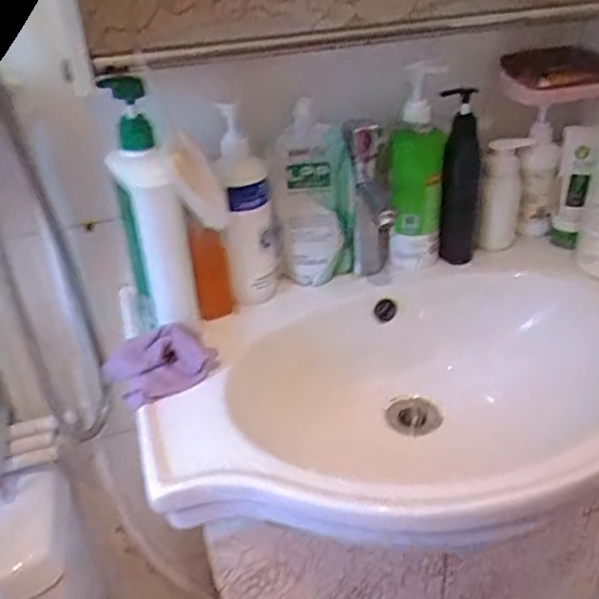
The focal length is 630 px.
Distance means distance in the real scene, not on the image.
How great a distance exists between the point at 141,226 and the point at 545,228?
0.532 metres

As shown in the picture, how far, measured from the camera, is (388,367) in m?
0.811

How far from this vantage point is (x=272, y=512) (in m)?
0.543

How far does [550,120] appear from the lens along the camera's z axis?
0.798 metres

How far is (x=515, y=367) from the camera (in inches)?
31.96

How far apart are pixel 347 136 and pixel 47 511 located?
617mm

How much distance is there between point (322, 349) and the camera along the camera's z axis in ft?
2.658

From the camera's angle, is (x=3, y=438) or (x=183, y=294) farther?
(x=3, y=438)

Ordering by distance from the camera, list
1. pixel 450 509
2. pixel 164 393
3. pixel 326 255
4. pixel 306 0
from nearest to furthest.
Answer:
1. pixel 450 509
2. pixel 164 393
3. pixel 306 0
4. pixel 326 255

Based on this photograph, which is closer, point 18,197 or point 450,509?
point 450,509

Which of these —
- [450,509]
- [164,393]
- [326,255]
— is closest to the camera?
[450,509]

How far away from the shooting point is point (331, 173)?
73.3cm

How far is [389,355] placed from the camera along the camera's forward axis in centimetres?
80.6

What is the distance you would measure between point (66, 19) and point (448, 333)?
1.804 feet

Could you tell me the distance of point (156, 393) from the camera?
629 millimetres

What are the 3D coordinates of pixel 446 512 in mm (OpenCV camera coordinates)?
(119, 173, 511)

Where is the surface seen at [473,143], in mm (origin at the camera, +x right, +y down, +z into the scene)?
(207, -187, 752)

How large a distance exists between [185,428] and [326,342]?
267 mm

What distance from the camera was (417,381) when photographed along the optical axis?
815 mm

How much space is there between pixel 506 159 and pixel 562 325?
21.8cm

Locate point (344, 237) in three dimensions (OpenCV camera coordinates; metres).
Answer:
(0.056, -0.078, 0.786)

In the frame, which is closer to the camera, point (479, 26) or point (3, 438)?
point (479, 26)

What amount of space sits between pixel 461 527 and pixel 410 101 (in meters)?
0.458
